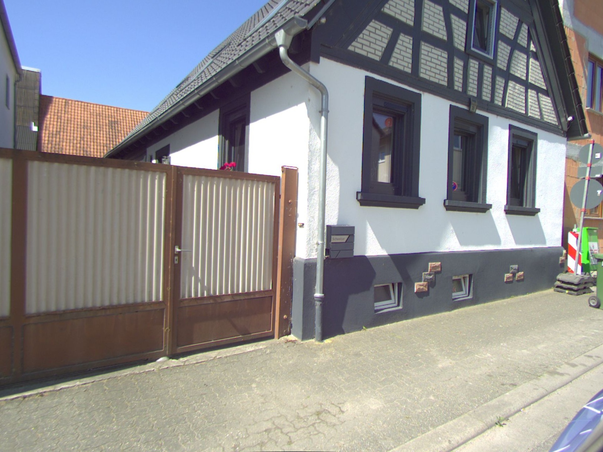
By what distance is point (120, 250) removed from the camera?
337 centimetres

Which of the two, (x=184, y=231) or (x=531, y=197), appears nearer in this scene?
(x=184, y=231)

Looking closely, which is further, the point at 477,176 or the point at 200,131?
the point at 200,131

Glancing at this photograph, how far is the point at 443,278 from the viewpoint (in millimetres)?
5710

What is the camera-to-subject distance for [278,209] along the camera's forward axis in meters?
4.33

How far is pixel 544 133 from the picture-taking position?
24.9ft

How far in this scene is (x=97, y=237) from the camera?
3286 mm

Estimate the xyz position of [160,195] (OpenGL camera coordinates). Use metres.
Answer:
(-1.34, 0.28, -3.54)

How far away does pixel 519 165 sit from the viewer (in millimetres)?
7550

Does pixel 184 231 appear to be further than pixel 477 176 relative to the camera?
No

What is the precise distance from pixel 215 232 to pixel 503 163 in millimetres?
5451

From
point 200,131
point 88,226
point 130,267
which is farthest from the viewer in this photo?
point 200,131

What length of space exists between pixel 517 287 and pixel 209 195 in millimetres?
6024

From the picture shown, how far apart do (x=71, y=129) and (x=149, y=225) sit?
2705 centimetres

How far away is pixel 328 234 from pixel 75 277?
2613mm

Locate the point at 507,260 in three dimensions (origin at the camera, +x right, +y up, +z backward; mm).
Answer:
(3694, -593, -6786)

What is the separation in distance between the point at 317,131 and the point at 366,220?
4.22ft

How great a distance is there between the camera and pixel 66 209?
3.12m

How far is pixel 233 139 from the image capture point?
6.22 meters

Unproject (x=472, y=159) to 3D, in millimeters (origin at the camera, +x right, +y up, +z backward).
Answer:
(2931, 1106, -6470)

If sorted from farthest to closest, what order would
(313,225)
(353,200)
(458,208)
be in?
(458,208), (353,200), (313,225)

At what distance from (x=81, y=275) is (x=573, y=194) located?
29.4 feet

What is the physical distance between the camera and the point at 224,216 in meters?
3.96
